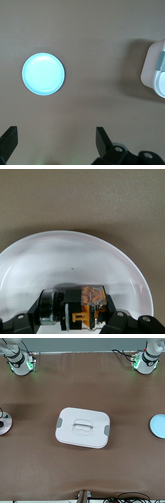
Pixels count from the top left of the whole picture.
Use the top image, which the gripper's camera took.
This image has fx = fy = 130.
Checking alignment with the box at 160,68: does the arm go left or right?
right
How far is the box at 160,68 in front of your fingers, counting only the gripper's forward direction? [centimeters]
28.1
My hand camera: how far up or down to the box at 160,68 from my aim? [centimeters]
up by 8.8
